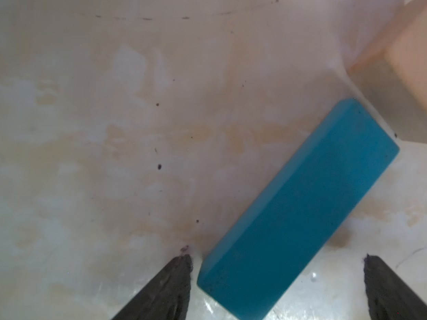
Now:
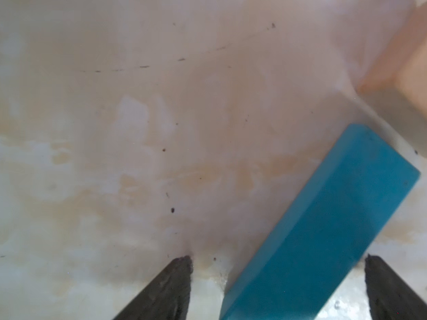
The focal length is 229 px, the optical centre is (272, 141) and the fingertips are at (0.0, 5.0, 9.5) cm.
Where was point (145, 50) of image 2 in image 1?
[150, 3]
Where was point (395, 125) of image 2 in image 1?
[379, 106]
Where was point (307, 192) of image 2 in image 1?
[295, 159]
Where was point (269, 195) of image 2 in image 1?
[258, 162]
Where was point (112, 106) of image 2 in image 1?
[108, 54]
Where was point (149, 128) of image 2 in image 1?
[145, 81]
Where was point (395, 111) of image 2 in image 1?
[381, 88]
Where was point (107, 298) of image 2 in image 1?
[78, 255]
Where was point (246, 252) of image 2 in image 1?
[230, 216]
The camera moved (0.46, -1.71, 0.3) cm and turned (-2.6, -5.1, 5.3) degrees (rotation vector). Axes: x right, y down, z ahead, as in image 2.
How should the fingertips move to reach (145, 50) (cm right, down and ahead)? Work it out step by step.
Match in image 1: (150, 3)
Lens distortion: small
Without the rotation = (150, 3) rotated by (2.6, 5.1, -5.3) degrees = (160, 6)
Disparity in y = 6 - 50 = -44 px
Pixels from centre = 6 - 141 = -135 px
Depth = (focal length * move down - pixels from centre * move ahead) / disparity = (229 * (-1.71) - (-135) * 0.3) / (-44) = (-391.59 - (-40.5)) / (-44) = -351.09 / (-44) = 8.0 cm
Right of the camera: about -4.5 cm
Down from the camera: about -3.0 cm
Offset = (right, down, depth) - fingertips = (-4.5, -3.0, 8.0) - (0.0, 5.0, 9.5) = (-4.5, -8.0, -1.5) cm
Between the fingers? no
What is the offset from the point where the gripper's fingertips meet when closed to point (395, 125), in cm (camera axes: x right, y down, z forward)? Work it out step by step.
Match in image 1: (379, 106)
Lens distortion: small
Without the rotation = (379, 106) rotated by (2.6, 5.1, -5.3) degrees = (402, 82)
Disparity in y = 82 - 125 = -43 px
Pixels from centre = 82 - 141 = -59 px
Depth = (focal length * move down - pixels from centre * move ahead) / disparity = (229 * (-1.71) - (-59) * 0.3) / (-43) = (-391.59 - (-17.7)) / (-43) = -373.89 / (-43) = 8.7 cm
Right of the camera = (x - centre x) * depth / focal length = (395 - 272) * 8.7 / 229 = 4.7 cm
Down from the camera = (y - centre y) * depth / focal length = (125 - 141) * 8.7 / 229 = -0.6 cm
Offset = (right, down, depth) - fingertips = (4.7, -0.6, 8.7) - (0.0, 5.0, 9.5) = (4.7, -5.6, -0.8) cm
Between the fingers? no
